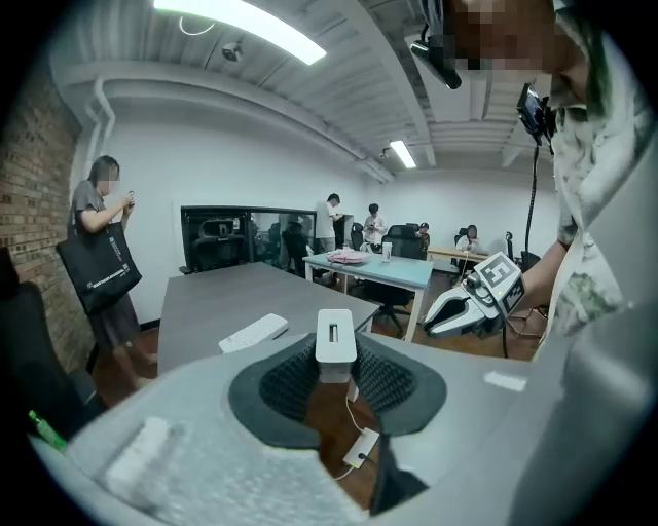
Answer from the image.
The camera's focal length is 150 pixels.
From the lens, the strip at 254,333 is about 40.5cm away.
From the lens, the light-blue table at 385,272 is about 109.0cm away.
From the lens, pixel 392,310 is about 153.4cm away.
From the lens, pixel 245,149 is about 158.0cm away.
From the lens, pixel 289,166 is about 211.1cm away.
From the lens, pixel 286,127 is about 141.4cm away.
